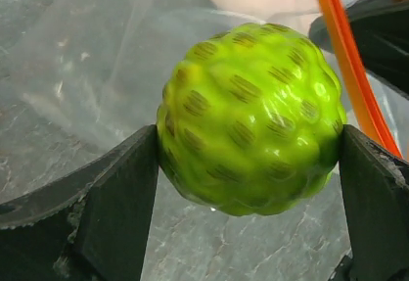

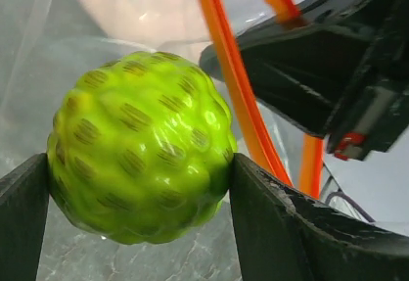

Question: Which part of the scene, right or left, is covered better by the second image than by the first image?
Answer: right

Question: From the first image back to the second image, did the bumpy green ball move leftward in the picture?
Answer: yes

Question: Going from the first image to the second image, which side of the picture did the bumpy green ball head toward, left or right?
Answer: left

